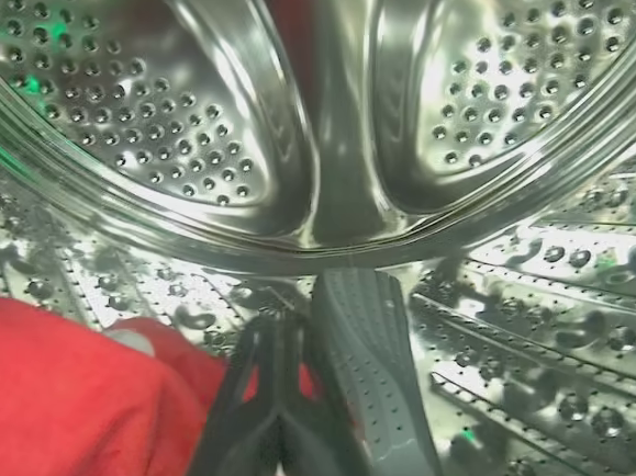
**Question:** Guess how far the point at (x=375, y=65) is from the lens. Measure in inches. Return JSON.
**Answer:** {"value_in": 13.4}

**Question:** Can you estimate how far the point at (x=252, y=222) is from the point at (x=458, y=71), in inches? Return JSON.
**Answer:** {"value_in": 6.5}

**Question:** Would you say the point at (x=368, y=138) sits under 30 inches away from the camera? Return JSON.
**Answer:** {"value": true}

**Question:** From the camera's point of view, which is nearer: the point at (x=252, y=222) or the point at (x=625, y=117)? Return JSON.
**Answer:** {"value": "point at (x=625, y=117)"}

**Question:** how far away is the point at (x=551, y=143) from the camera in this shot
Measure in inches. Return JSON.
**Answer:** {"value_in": 13.3}

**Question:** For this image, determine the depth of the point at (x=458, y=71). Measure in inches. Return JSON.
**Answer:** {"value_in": 13.5}

